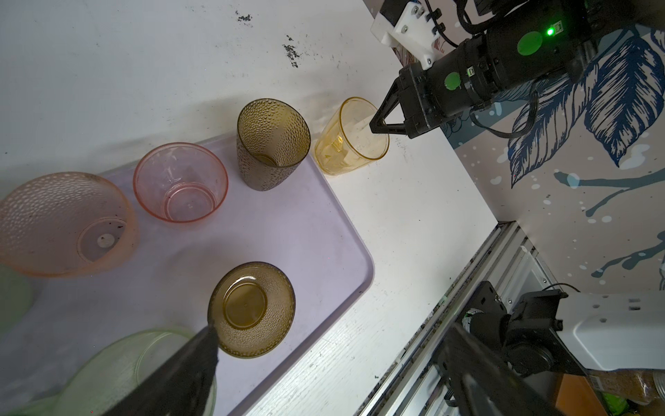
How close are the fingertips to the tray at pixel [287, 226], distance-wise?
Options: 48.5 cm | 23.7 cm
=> 23.7 cm
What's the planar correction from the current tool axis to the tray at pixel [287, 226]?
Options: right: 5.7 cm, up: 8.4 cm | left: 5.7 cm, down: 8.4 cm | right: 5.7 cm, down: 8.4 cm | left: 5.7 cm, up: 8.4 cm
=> left: 5.7 cm, down: 8.4 cm
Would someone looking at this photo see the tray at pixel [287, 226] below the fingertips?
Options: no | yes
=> no
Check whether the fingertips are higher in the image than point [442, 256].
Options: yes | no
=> no
